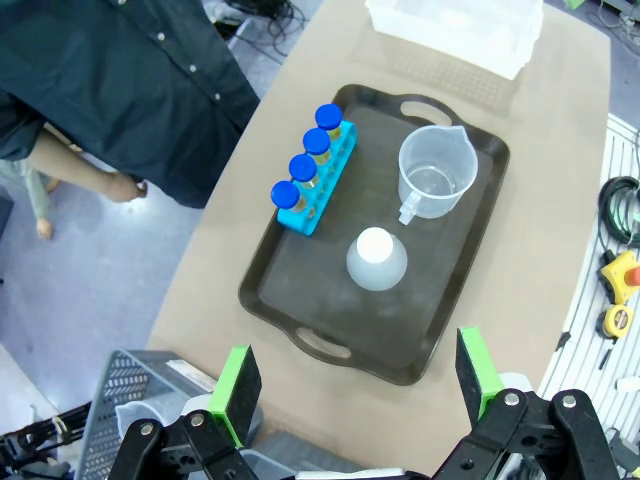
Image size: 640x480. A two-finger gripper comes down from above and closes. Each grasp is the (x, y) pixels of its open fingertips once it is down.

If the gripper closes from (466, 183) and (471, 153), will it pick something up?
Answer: No

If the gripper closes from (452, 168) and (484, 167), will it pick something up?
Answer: Yes

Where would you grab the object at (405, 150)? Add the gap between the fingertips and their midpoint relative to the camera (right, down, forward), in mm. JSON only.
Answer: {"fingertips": [[437, 220], [442, 189]], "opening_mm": 40, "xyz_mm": [145, -51, 428]}

